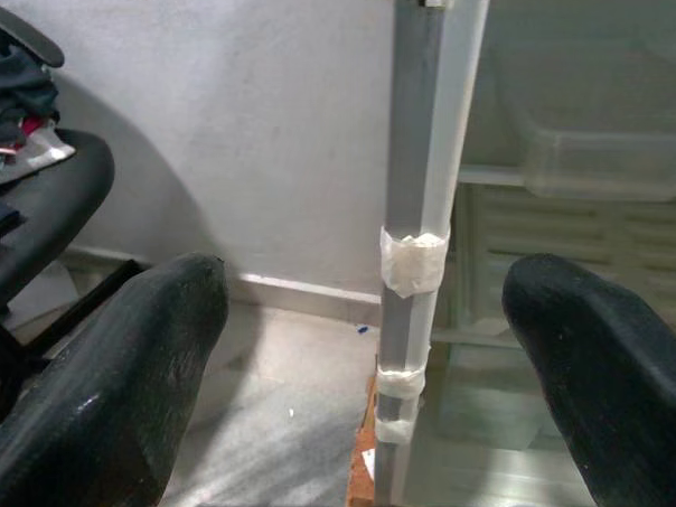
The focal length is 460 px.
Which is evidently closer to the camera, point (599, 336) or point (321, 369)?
point (599, 336)

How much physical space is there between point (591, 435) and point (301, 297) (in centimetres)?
95.6

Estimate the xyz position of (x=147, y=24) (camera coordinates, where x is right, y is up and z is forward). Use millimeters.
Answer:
(-292, 351, 690)

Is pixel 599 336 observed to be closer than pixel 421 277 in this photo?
Yes

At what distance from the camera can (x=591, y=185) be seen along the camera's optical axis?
11.37 inches

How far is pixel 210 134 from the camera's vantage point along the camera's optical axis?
0.799m

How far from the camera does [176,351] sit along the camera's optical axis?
0.244 ft

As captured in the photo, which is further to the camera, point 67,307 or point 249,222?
point 67,307

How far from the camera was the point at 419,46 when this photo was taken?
0.563 feet

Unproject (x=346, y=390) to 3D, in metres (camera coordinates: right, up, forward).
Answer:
(0.016, -0.277, 0.922)

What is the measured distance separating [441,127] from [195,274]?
145mm

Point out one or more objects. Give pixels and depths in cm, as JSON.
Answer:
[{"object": "drawer", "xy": [585, 151], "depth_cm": 27.4}]

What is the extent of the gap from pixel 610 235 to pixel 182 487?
782mm

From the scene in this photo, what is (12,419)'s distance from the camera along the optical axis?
0.056 metres

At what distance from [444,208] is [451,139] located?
0.041 meters

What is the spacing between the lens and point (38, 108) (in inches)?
25.77

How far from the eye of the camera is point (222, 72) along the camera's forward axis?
71.3 centimetres

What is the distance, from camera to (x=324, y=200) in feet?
2.730
